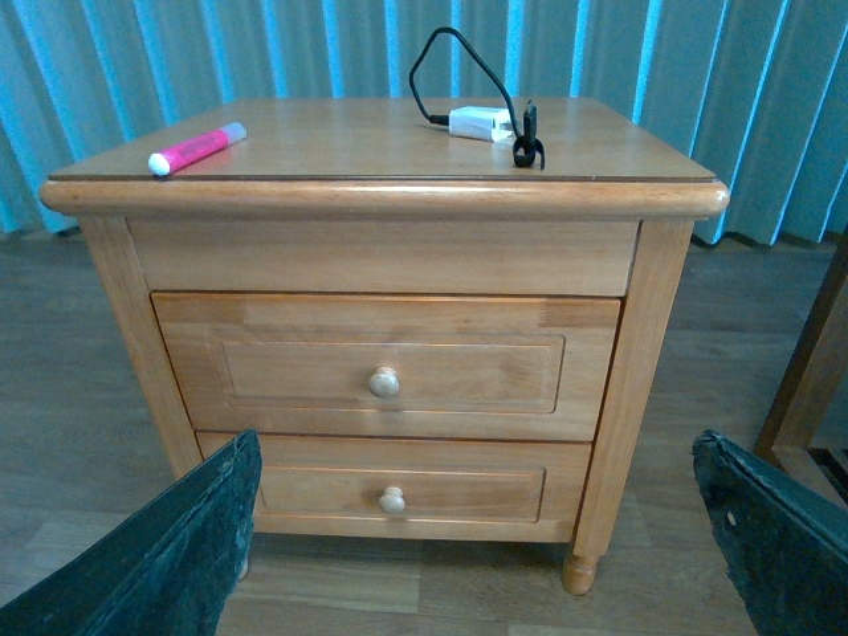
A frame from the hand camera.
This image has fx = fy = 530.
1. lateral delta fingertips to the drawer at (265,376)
15.8 centimeters to the left
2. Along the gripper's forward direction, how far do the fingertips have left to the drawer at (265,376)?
roughly 32.7 centimeters
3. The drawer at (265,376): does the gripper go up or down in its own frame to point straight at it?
down
